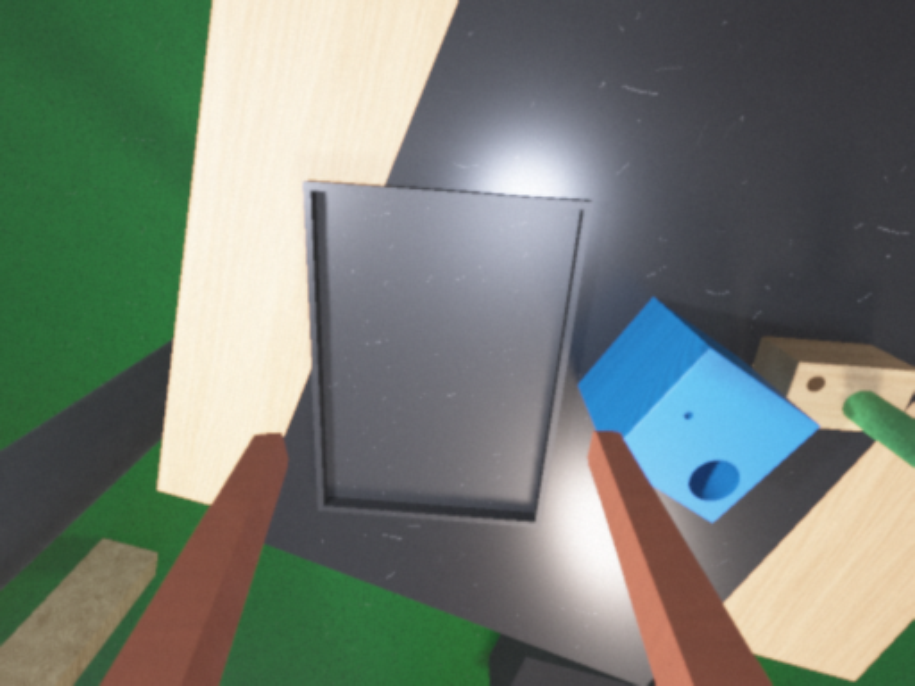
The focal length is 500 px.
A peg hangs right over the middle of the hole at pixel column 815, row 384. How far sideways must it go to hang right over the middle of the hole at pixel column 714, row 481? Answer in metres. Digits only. 0.071
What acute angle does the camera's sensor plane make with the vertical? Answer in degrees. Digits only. 68
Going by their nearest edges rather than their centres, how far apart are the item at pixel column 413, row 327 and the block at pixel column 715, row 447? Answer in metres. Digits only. 0.011
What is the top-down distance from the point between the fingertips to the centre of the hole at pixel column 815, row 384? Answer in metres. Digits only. 0.194
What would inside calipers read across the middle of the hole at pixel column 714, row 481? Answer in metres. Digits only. 0.024
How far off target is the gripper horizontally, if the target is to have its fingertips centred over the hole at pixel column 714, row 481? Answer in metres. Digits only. 0.155
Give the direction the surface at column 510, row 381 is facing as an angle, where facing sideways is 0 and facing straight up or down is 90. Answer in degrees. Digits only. 90
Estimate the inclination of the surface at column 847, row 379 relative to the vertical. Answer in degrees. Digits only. 90
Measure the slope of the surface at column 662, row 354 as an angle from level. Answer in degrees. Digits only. 90
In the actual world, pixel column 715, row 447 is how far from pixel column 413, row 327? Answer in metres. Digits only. 0.168
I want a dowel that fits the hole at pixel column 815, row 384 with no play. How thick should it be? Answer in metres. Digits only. 0.010
